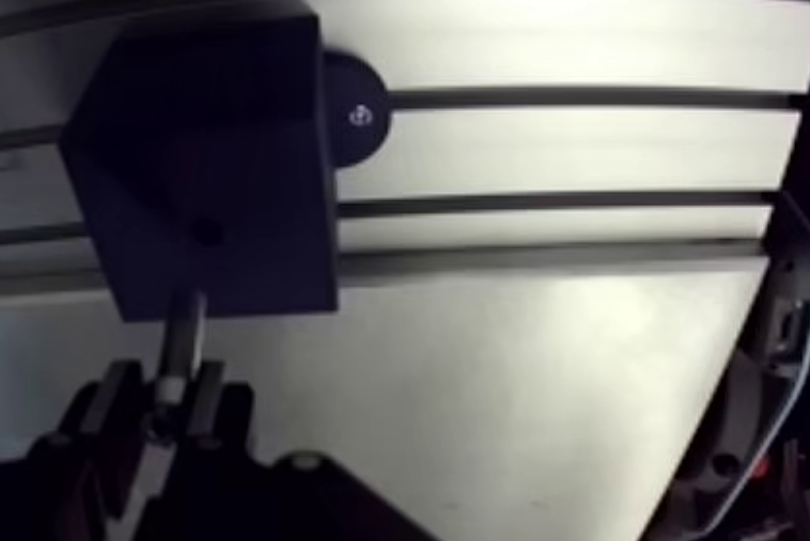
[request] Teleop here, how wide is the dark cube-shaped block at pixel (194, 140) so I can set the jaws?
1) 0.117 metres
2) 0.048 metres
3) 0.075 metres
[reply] 3)
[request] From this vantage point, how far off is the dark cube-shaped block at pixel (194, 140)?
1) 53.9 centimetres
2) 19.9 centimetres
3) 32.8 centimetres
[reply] 2)
